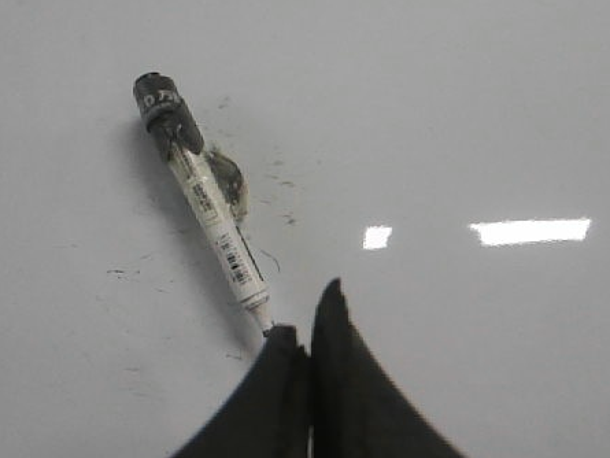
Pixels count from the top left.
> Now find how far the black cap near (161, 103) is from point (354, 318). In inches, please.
5.3 in
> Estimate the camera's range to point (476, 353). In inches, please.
12.7 in
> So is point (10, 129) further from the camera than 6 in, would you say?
yes
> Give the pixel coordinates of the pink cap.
not in frame
